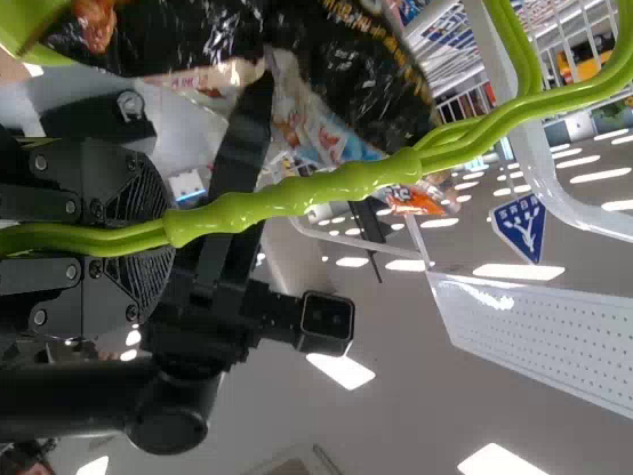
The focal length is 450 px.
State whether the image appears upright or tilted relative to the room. Tilted, not upright
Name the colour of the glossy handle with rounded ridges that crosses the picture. The ridged handle is lime green.
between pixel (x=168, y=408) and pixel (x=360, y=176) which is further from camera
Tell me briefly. Pixel (x=168, y=408) is further away.
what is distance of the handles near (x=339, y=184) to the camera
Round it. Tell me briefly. Looks like 14 cm.
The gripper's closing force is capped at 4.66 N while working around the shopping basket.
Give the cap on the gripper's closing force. 4.66 N
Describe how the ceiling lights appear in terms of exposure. Bright and overexposed
